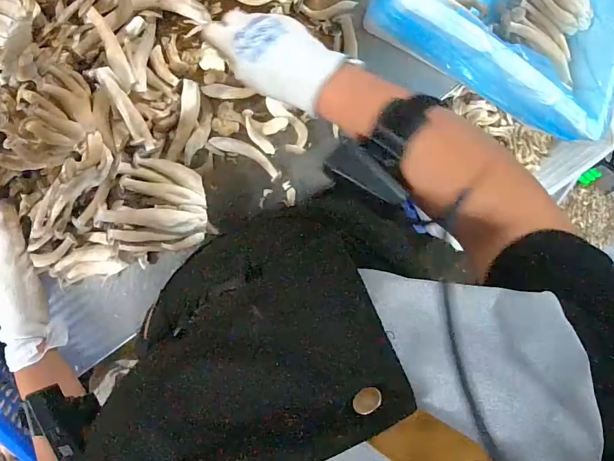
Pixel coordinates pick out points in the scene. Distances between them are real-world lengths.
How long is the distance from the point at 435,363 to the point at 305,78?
0.832 ft

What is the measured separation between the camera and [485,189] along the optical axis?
0.29m

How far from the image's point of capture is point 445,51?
1.264ft

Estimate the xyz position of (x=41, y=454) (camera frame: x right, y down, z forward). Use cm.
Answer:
(-24.4, 21.9, 30.4)

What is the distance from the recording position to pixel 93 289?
53.2cm

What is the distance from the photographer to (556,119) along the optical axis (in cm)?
43.0

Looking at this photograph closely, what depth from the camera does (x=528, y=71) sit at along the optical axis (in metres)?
0.38

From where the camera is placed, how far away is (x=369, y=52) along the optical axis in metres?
0.58

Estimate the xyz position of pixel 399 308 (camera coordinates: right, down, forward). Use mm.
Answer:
(51, 42, 227)

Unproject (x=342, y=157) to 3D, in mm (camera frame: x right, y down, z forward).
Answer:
(30, -60, 346)

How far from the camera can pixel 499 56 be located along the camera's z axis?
367 millimetres

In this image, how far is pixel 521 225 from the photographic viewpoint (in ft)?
0.91

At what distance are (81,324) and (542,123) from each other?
679 mm

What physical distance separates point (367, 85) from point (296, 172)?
20.2cm

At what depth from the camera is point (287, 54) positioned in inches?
13.74
